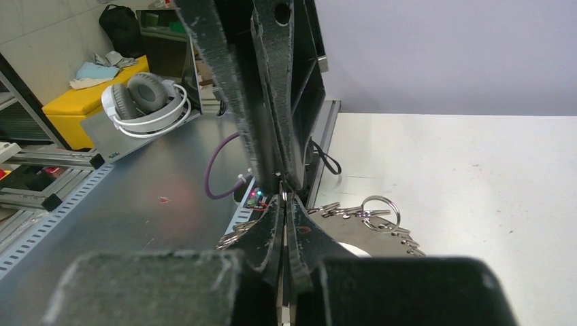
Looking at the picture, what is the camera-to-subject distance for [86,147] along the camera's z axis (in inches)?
85.59

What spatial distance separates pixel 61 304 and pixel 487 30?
27.11 inches

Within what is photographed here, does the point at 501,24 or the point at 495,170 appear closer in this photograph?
the point at 495,170

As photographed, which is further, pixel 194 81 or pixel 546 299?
pixel 194 81

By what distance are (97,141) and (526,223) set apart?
846 millimetres

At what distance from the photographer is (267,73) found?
5.53 inches

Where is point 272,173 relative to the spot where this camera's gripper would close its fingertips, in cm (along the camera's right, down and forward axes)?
(-0.7, -1.4, 0.0)

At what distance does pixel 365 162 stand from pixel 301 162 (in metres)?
0.40

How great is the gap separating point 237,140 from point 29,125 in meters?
2.43

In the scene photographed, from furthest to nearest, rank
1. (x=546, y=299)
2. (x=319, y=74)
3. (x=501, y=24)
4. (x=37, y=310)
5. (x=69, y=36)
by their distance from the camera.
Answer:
(x=69, y=36) → (x=501, y=24) → (x=37, y=310) → (x=546, y=299) → (x=319, y=74)

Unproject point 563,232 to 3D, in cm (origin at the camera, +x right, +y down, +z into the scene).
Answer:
(35.4, 8.7, 37.6)

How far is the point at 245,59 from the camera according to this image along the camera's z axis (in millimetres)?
143

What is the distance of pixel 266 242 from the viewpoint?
8.6cm

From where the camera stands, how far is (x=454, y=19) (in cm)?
53.8

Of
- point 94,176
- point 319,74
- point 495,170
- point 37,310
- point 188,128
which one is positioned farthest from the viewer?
point 188,128

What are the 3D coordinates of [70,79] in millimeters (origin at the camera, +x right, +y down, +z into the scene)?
(-1664, -653, 2212)

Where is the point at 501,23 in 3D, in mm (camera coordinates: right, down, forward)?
(382, -255, 522)

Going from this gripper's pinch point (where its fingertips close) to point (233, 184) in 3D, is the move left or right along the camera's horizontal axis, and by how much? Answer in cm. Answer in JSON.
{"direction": "left", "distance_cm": 10.2}

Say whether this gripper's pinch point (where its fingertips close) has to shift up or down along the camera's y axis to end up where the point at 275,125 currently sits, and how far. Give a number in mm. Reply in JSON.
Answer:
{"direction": "up", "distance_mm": 37}

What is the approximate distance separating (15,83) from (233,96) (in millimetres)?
2629

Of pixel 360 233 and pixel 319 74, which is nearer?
pixel 319 74

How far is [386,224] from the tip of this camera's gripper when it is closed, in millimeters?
314

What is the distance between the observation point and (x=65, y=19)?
2118 millimetres

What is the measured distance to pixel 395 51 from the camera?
604 mm

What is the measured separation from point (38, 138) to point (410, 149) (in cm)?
280.2

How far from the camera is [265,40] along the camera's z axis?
136 millimetres

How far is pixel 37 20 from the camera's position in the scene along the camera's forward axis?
196.1 cm
